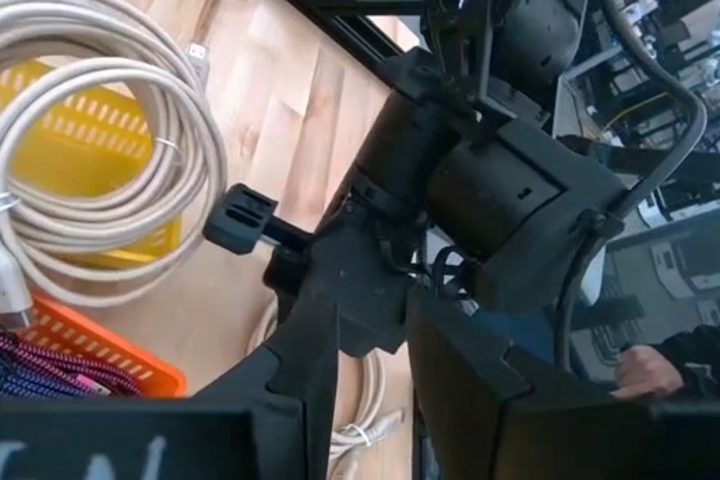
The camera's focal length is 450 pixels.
Right now, the orange basket at (66,332) is 8.0 inches from the gripper tips.
The horizontal offset in the image from the tool tip to the yellow basket at (84,151) is 7.4 inches left.
The yellow basket at (84,151) lies ahead of the gripper tips, along the gripper axis, by 8.8 inches.
